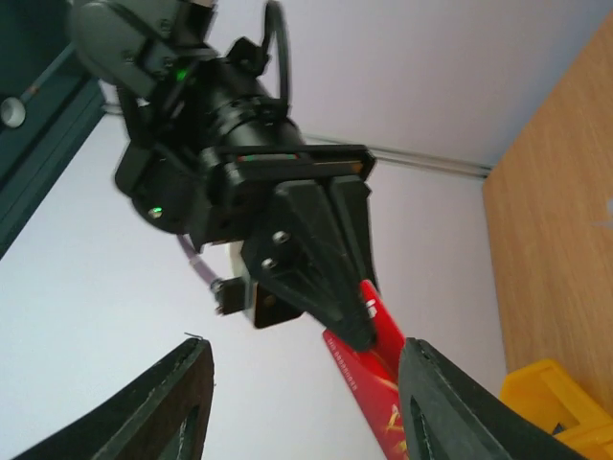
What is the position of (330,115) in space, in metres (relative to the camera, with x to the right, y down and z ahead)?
(0.062, -0.250, 0.840)

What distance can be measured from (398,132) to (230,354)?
590 millimetres

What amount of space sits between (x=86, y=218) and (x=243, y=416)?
478 millimetres

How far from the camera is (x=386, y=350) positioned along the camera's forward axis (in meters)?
0.16

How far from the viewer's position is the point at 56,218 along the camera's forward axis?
0.72 m

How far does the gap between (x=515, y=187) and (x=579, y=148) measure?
17.1 cm

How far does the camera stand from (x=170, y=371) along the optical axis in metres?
0.07

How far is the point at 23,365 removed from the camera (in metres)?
0.57

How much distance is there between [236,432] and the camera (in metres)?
0.56

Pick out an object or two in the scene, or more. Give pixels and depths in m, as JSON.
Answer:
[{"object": "red card", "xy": [370, 369], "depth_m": 0.163}]

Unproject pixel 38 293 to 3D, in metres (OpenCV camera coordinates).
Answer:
(-0.454, 0.114, 0.637)

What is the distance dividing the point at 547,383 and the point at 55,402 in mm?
687

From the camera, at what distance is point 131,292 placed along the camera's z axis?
65.5cm

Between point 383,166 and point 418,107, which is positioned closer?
point 418,107

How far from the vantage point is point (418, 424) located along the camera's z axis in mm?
84

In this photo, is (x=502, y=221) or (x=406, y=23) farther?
(x=502, y=221)

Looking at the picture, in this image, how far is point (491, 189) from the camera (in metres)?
0.83

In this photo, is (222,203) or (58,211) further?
(58,211)
